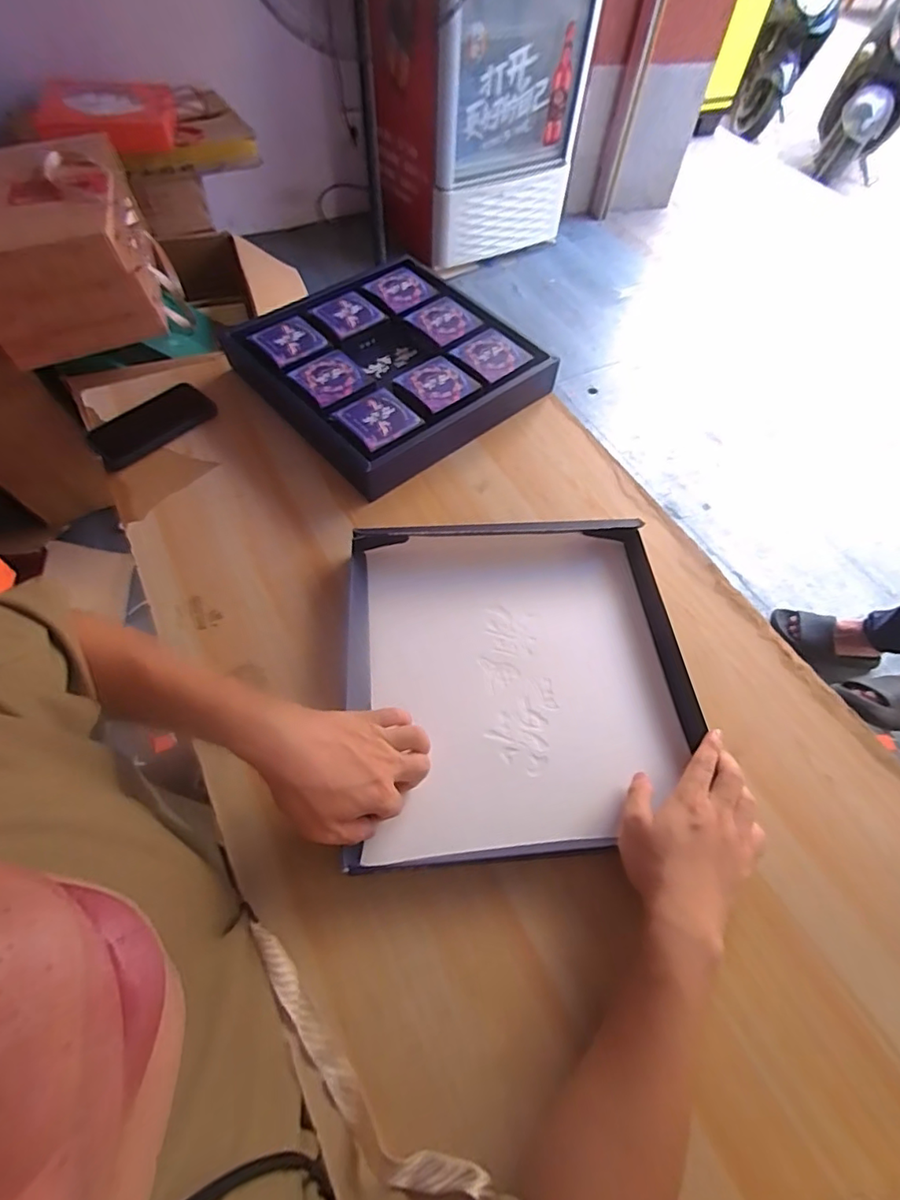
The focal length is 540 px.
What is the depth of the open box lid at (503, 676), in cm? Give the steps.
Endpoints: (345, 696), (696, 696)
Physical span: about 37.1 cm
Span in the image = 696 - 345 = 351 px
Distance = focal length * physical span / span in the image = 540 * 37.1 / 351 = 57.1 cm
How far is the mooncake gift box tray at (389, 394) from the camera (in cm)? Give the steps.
Endpoints: (223, 339), (557, 368)
Physical span: about 48.4 cm
Span in the image = sqrt((557 - 223)^2 + (368 - 339)^2) = 335 px
Distance = focal length * physical span / span in the image = 540 * 48.4 / 335 = 78.0 cm
